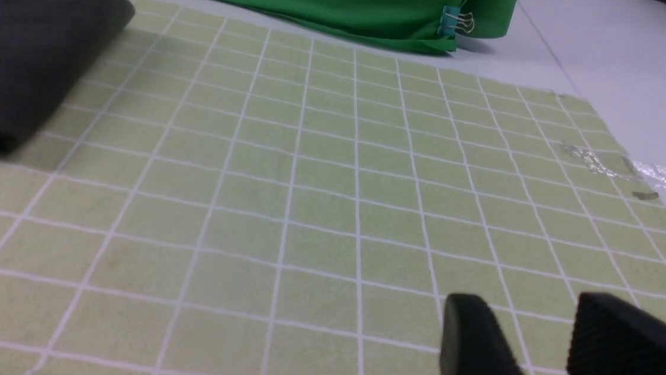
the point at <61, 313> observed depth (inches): 9.9
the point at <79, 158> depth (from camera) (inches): 13.4
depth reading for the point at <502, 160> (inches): 18.5
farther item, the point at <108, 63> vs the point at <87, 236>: point at <108, 63>
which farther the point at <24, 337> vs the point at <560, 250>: point at <560, 250>
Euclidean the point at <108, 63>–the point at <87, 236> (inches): 8.0
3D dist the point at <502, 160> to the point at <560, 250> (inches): 4.4
